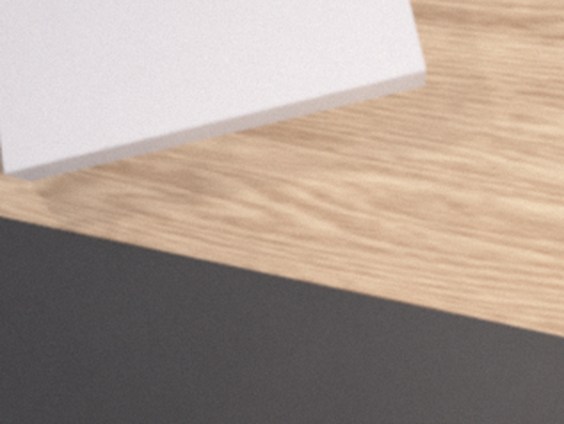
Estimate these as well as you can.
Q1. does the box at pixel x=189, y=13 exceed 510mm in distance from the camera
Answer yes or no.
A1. No.

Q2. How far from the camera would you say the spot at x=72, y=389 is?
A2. Around 417mm.

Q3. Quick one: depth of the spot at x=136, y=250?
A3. Around 420mm.

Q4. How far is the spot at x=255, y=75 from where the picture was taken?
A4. Around 387mm.

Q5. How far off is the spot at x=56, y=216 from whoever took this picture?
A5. Around 428mm.

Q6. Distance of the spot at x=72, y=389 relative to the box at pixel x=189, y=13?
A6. Around 216mm.

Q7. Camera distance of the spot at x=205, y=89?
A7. Around 391mm.

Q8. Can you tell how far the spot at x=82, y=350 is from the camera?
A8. Around 419mm.

